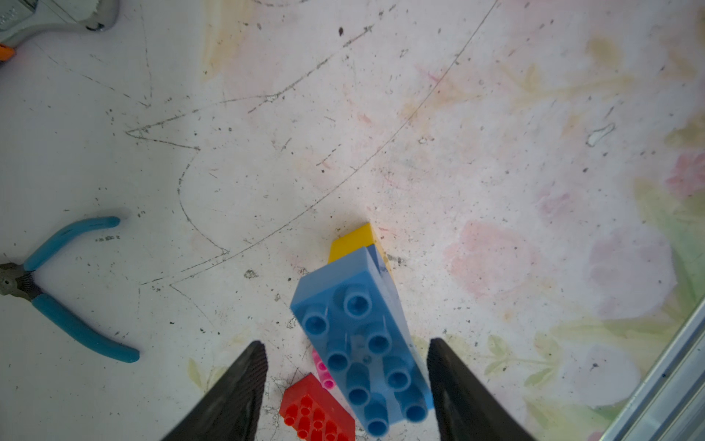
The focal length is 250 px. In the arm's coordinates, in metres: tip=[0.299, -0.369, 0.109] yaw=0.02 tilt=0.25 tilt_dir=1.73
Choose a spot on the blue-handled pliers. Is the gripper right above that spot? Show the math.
Blue-handled pliers: at (62, 317)
Going straight down, the gripper lands at: (347, 354)
Gap right in the image ≈ -0.231 m
Gap up in the image ≈ -0.046 m (as if seen from straight overhead; perspective puts the point's pixel above the landing spot)
Image right, in the arm's axes = (cos(yaw), sin(yaw)) = (cos(0.02), sin(0.02)) = (1.000, 0.020)
Image up, in the arm's axes = (-sin(yaw), cos(yaw)) = (-0.020, 1.000)
Move = gap right × image right + gap up × image up = -0.231 × (1.000, 0.020) + (-0.046) × (-0.020, 1.000) = (-0.230, -0.051) m
Target = tip + move = (0.299, -0.369) + (-0.230, -0.051) = (0.069, -0.420) m
Length of the move = √((-0.230)² + (-0.051)²) = 0.236 m
Lined up (within 0.02 m)? 0.236 ≥ 0.02, so no
